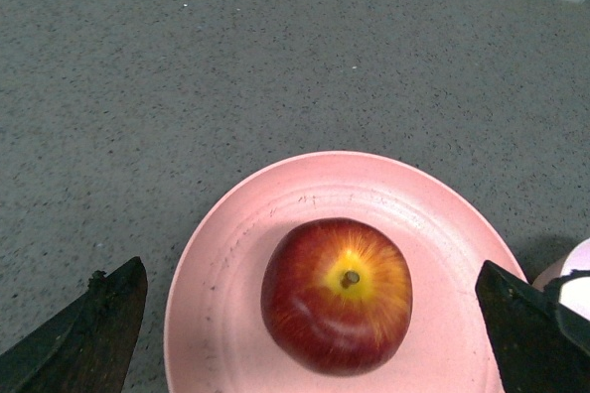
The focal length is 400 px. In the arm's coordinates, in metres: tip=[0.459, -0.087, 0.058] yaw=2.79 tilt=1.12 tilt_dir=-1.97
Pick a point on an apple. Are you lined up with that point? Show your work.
Apple: pixel (337, 299)
Going straight down, the gripper lands at: (256, 379)
Offset right in the picture ≈ 0.030 m
Offset up in the picture ≈ 0.023 m
Picture right, in the arm's axes = (cos(yaw), sin(yaw)) = (cos(2.79), sin(2.79)) = (-0.939, 0.344)
Picture up, in the arm's axes = (-sin(yaw), cos(yaw)) = (-0.344, -0.939)
Move = offset right · picture right + offset up · picture up = 0.030 · (-0.939, 0.344) + 0.023 · (-0.344, -0.939) = (-0.036, -0.011) m
New position = tip + move = (0.459, -0.087) + (-0.036, -0.011) = (0.423, -0.098) m
Length of the move = √((-0.036)² + (-0.011)²) = 0.038 m
Lined up (within 0.02 m)? 0.038 ≥ 0.02, so no
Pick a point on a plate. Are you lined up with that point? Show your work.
Plate: pixel (233, 381)
Going straight down, the gripper lands at: (256, 379)
Offset right in the picture ≈ -0.012 m
Offset up in the picture ≈ -0.001 m
Picture right, in the arm's axes = (cos(yaw), sin(yaw)) = (cos(2.79), sin(2.79)) = (-0.939, 0.344)
Picture up, in the arm's axes = (-sin(yaw), cos(yaw)) = (-0.344, -0.939)
Move = offset right · picture right + offset up · picture up = -0.012 · (-0.939, 0.344) + (-0.001) · (-0.344, -0.939) = (0.012, -0.003) m
New position = tip + move = (0.459, -0.087) + (0.012, -0.003) = (0.471, -0.090) m
Length of the move = √(0.012² + (-0.003)²) = 0.012 m
Lined up (within 0.02 m)? 0.012 < 0.02, so yes
